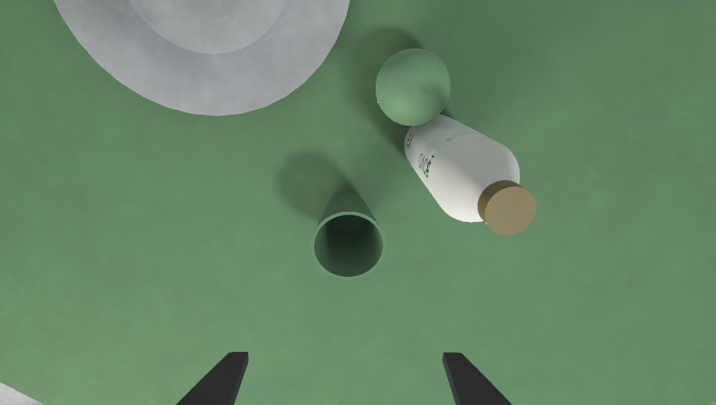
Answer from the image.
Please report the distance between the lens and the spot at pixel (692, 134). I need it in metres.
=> 0.417
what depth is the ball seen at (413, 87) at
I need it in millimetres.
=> 323
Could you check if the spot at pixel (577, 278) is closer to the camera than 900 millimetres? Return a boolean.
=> True
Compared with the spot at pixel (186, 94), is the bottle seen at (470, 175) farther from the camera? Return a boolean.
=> False
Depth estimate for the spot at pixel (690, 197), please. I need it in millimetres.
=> 442
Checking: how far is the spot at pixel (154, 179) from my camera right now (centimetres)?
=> 40.6
